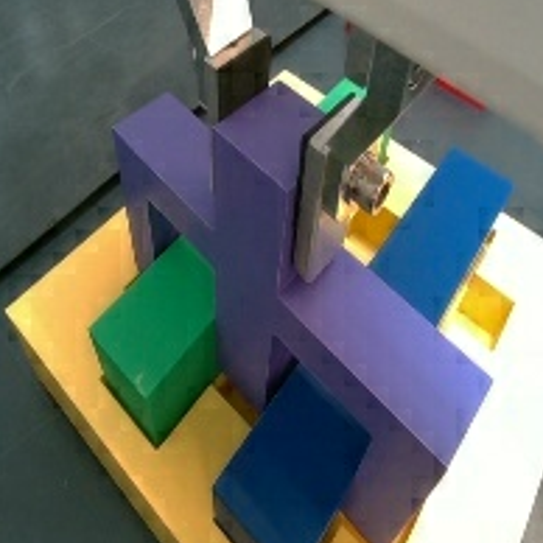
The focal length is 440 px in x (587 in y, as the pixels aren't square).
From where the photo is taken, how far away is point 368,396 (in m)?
0.132

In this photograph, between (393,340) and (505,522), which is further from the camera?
(505,522)

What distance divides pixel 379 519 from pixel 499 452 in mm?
71

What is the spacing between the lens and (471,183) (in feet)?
0.791

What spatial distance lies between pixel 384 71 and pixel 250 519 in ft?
0.358

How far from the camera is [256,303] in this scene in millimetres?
157

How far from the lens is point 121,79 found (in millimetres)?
338

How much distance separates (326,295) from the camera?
14.7cm

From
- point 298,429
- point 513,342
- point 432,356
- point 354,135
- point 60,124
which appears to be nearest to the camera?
point 354,135

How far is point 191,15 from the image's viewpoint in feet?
0.401

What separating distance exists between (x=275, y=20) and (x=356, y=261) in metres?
0.341

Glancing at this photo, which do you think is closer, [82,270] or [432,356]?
[432,356]

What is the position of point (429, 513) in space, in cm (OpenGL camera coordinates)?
(6.5, -7.4, -17.9)

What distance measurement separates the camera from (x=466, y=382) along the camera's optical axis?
0.134 m

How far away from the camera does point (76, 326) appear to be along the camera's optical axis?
0.690ft

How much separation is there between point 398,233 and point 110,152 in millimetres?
222

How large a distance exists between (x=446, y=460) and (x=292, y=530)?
0.053 metres

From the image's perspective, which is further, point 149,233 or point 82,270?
point 82,270

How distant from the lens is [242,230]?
14.3 cm

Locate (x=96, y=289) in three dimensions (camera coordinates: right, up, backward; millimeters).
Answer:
(-91, -7, -222)

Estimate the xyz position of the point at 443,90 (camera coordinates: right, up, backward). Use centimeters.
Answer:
(16.6, 13.0, -43.8)

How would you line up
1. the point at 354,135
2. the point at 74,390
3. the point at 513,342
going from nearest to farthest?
the point at 354,135, the point at 74,390, the point at 513,342

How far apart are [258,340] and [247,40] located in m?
0.079
